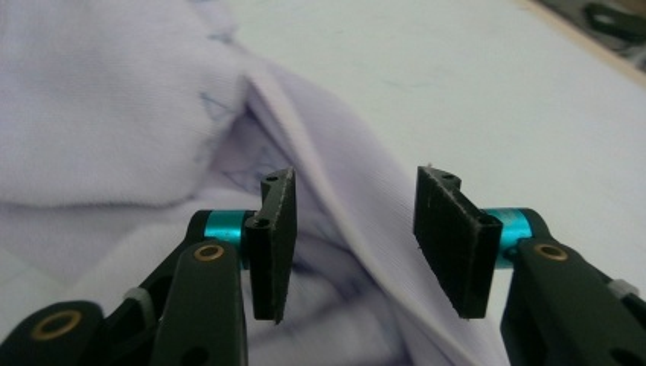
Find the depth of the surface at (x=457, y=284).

In this image, the depth of the surface at (x=457, y=284) is roughly 0.077 m.

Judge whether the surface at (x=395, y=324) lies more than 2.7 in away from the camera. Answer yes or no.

Yes.

